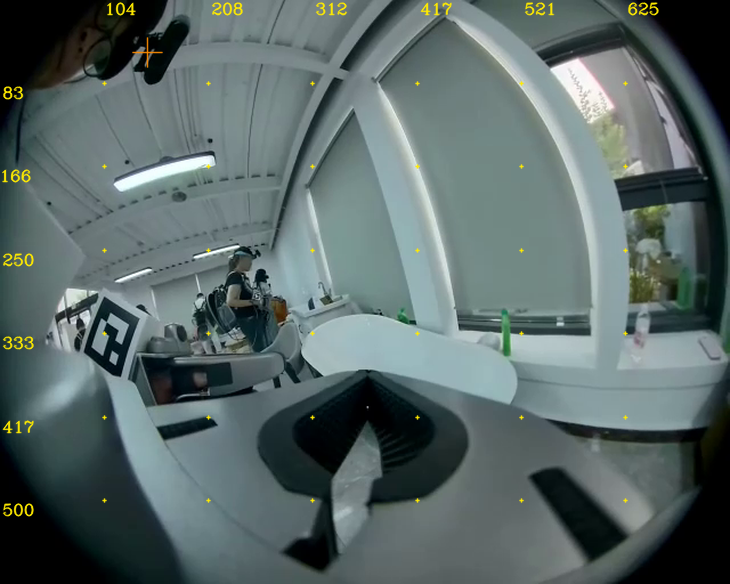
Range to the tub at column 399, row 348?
1.19 m
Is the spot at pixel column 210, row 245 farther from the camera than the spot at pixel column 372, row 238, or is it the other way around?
The spot at pixel column 210, row 245
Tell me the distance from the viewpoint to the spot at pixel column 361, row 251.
1.63 m
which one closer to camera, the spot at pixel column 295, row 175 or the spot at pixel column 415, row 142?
The spot at pixel column 415, row 142
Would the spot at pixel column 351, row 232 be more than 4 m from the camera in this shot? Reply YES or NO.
NO
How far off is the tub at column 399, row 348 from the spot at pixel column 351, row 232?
1.17 m
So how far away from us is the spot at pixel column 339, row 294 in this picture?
2.24 m
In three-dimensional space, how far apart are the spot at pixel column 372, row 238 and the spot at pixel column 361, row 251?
0.22 m
